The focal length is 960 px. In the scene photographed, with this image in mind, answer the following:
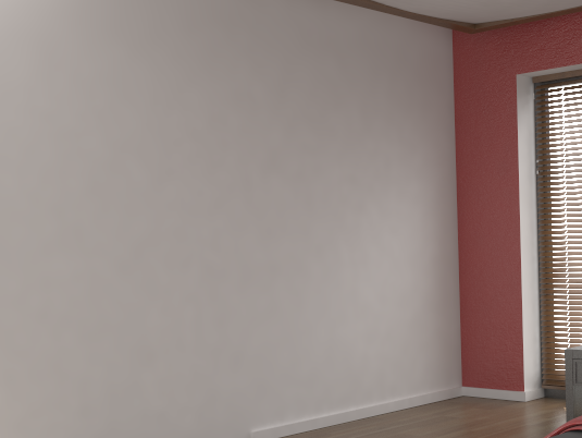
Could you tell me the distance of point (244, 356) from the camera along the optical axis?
5.13 meters

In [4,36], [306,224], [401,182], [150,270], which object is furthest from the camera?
[401,182]

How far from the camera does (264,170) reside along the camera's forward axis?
5.29 metres

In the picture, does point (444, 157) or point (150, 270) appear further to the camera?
point (444, 157)

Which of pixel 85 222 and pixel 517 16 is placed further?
pixel 517 16

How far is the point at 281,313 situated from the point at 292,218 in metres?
0.53

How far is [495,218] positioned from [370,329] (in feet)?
3.85

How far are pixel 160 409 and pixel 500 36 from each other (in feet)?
10.7

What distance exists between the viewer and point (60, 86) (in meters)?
4.47

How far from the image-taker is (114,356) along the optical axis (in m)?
4.59

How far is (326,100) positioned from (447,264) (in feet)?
4.86

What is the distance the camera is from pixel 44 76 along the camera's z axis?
4.42 meters

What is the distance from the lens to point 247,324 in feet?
16.9

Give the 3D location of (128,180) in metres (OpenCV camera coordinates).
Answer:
(-0.76, -0.18, 4.69)

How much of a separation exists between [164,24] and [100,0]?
363mm

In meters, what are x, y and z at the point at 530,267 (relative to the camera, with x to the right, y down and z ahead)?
(1.56, 0.31, 6.18)

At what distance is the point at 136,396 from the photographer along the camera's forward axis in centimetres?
466

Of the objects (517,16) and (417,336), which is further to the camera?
(417,336)

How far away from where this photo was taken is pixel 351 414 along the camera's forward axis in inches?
223

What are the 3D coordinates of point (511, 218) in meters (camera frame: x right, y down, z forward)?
(1.43, -0.01, 6.16)

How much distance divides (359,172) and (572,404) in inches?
72.7

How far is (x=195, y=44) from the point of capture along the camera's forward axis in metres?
5.01

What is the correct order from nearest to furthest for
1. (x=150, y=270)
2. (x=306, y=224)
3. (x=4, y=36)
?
(x=4, y=36) < (x=150, y=270) < (x=306, y=224)
